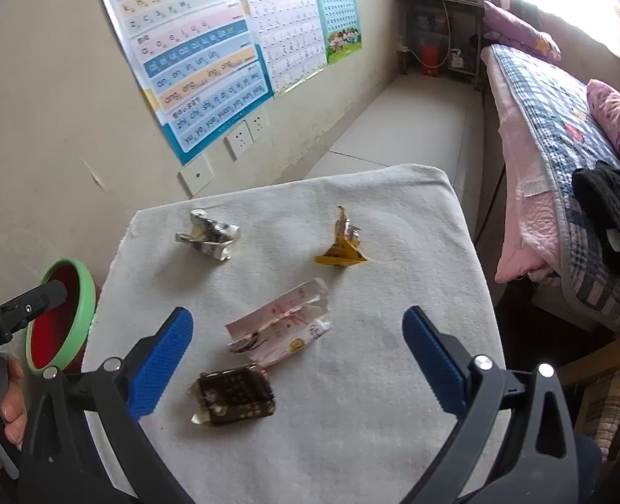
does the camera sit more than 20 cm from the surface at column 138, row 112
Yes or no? yes
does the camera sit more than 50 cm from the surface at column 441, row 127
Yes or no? yes
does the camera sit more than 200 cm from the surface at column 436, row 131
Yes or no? no
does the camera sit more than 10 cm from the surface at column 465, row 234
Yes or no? yes
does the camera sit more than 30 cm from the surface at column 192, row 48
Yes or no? yes
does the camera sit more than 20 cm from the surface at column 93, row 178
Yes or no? yes
